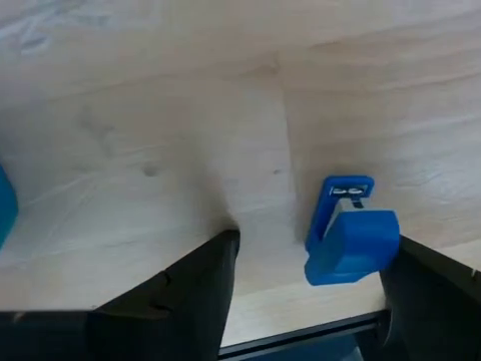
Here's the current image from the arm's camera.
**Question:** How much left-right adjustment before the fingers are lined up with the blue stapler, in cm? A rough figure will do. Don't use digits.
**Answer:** Right: one centimetre

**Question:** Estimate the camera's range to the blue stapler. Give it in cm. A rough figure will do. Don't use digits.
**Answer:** Eight centimetres

